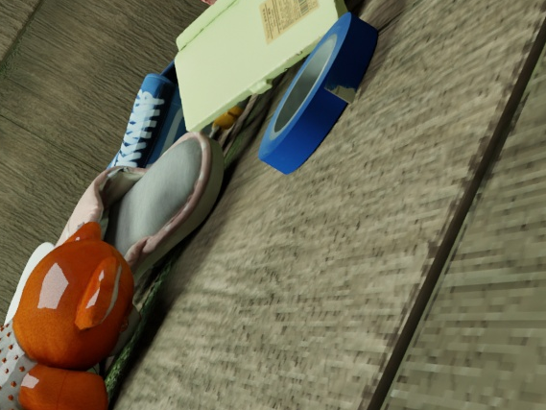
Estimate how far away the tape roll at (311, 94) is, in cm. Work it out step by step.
Edge pixels: (365, 21), (275, 169)
True size ≈ 9.6 cm
Size in the image = √((365 − 275)² + (169 − 21)²) = 173 px
Focal length ≈ 880 px
Distance from the camera = focal length × true size ÷ size in the image = 880 × 9.6 ÷ 173 = 48.8 cm
